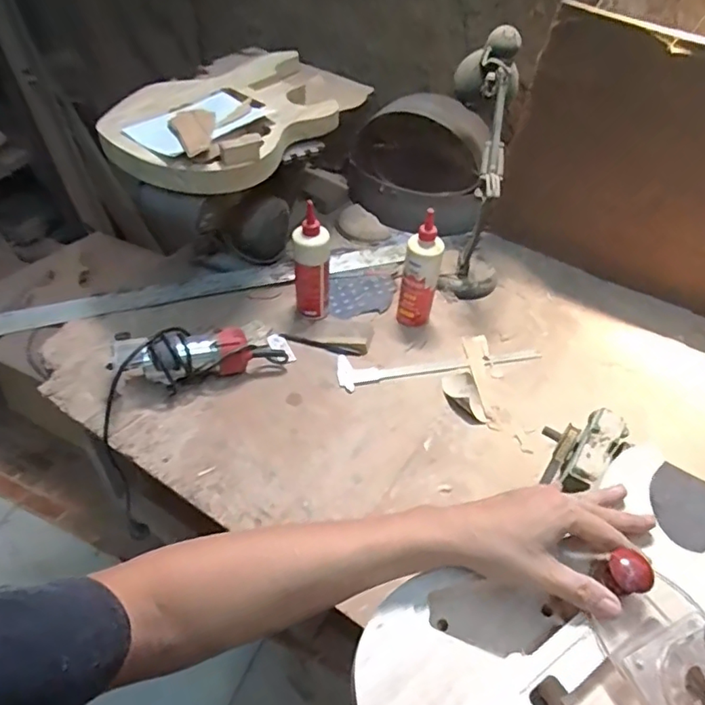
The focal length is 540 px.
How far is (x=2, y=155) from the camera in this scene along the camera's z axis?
1.422m

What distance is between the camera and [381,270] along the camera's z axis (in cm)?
116.2

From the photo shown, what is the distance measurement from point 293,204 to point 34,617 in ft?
3.558

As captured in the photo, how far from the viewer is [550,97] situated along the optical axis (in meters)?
1.014

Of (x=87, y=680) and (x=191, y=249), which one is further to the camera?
(x=191, y=249)

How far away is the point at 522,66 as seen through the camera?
1026 millimetres

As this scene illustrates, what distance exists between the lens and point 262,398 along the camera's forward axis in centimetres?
92.0

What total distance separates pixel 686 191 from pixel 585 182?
0.623 feet

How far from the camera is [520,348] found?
41.49 inches

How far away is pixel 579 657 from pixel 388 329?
710 millimetres

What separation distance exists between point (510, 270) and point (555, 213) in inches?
7.34

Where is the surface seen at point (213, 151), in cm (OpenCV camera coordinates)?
(-21.0, -30.2, 81.5)

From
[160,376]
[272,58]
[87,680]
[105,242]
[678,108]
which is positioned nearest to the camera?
[87,680]

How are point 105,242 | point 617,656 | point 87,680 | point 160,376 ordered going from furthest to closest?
point 105,242, point 160,376, point 617,656, point 87,680

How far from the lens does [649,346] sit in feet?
3.498

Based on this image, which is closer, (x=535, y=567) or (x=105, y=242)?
(x=535, y=567)

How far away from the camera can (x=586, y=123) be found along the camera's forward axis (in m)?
1.049

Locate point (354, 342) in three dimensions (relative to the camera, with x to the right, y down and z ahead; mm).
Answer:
(3, -18, 1015)

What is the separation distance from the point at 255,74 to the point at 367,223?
0.388m

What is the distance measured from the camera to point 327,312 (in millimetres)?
1067

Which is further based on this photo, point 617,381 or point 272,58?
point 272,58

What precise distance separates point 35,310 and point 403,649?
883mm

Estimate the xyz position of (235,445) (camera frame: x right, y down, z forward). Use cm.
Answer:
(-18.7, 14.8, 86.5)
